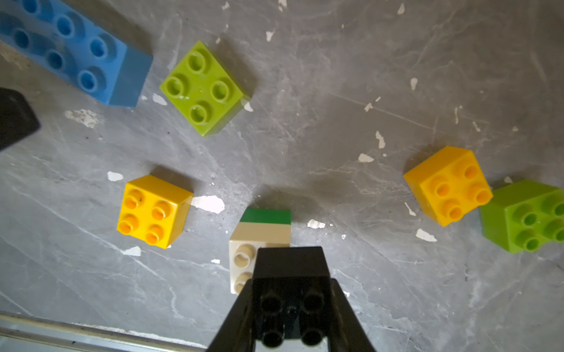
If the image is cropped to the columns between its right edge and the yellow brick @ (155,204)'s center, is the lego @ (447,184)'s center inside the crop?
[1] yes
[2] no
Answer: [1]
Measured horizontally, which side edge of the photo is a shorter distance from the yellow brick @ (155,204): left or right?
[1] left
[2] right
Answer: [1]
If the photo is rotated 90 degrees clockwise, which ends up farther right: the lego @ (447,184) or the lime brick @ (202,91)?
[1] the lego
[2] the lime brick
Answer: [2]
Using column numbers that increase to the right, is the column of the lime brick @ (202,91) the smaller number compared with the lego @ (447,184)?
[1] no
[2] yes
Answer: [2]
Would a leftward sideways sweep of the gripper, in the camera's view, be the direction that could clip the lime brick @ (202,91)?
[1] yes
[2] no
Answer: [1]
